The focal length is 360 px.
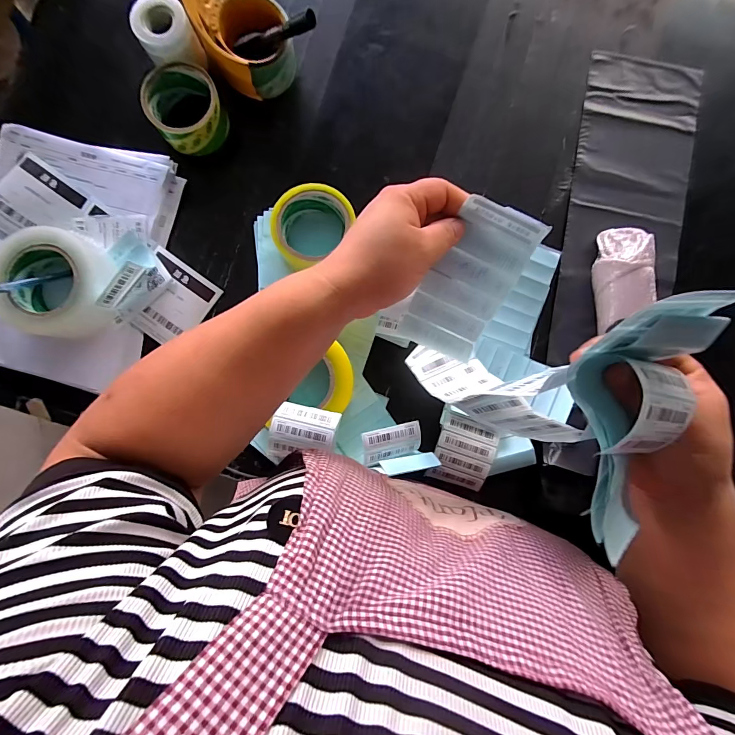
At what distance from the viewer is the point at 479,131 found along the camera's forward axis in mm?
474

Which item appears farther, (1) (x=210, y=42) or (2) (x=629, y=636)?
(1) (x=210, y=42)

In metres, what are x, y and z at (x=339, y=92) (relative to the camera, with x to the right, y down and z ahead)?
(-0.037, -0.367, 0.484)

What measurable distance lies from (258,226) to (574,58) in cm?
47.5

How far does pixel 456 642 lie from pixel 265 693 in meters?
0.095

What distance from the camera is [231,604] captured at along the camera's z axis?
16.6cm

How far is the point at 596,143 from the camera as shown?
477mm

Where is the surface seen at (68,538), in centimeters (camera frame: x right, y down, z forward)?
(-15.1, 8.6, 18.3)

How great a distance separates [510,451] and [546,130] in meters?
0.420

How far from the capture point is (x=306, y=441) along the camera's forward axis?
39.7cm

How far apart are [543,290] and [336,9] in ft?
1.521

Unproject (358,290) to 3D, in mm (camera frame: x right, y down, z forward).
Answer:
(-6, -53, 250)

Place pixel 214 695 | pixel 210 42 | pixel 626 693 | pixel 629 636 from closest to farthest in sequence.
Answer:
pixel 214 695
pixel 626 693
pixel 629 636
pixel 210 42

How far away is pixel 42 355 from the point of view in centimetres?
46.1

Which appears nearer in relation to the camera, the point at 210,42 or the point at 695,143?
the point at 210,42

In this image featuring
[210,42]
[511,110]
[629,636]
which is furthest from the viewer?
[511,110]

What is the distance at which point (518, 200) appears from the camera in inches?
18.63

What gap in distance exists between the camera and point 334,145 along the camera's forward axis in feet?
1.576

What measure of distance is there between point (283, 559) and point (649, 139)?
0.654 m

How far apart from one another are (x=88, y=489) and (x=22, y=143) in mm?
509

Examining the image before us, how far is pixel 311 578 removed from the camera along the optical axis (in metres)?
0.183

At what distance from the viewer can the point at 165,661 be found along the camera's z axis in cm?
14.2

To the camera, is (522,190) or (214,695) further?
(522,190)
